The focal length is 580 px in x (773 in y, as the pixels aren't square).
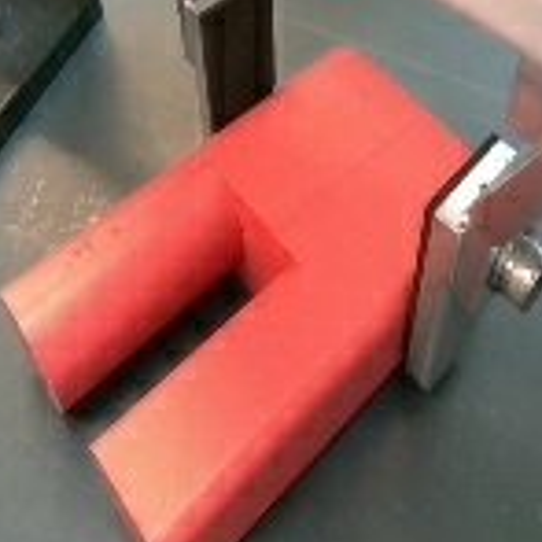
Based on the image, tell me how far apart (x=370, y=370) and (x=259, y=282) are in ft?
0.121

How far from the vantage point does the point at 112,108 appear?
0.183 meters

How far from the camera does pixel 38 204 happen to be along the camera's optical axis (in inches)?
6.44

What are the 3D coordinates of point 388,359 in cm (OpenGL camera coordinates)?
(2.8, -1.6, -13.6)

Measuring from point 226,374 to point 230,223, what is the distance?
38mm

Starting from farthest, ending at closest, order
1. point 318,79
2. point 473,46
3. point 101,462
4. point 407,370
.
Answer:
point 473,46 → point 318,79 → point 407,370 → point 101,462

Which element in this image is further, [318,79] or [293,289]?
[318,79]

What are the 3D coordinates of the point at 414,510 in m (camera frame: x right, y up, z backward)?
(0.031, -0.039, -0.121)

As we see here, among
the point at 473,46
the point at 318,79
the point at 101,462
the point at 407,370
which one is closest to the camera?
the point at 101,462

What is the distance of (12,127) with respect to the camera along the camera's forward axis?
17.7 cm

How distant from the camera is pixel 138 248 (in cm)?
14.0

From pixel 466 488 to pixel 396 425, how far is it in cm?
1.9

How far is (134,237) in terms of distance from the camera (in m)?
0.141

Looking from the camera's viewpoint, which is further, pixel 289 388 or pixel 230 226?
pixel 230 226

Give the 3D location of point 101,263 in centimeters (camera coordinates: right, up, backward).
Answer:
(-4.0, 0.1, -13.8)

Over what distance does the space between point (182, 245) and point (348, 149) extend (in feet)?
0.154

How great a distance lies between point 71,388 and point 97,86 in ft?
0.275

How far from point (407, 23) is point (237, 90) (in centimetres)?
7.5

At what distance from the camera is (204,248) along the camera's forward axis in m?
0.148

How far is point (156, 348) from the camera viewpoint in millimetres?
141

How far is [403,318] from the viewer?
13.4 cm

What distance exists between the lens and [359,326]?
12.7cm

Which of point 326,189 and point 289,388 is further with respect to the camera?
point 326,189
